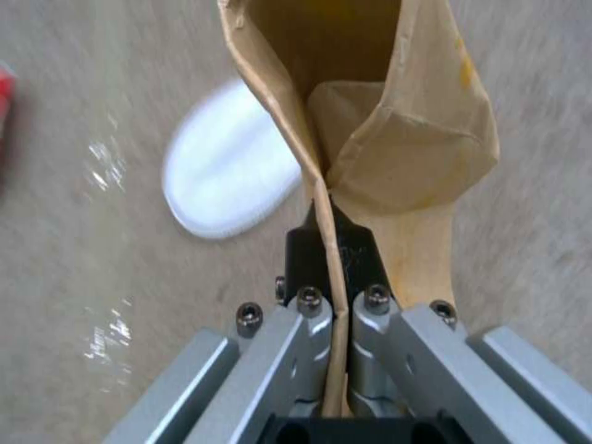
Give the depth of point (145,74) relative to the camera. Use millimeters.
Close to 327 mm.

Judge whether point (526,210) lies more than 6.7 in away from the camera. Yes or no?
yes

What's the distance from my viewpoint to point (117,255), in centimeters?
Approximately 28.3 cm.

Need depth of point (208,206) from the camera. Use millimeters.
Maybe 281 mm.

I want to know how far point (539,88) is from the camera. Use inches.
Somewhere near 11.5 in.

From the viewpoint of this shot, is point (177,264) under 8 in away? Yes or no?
no

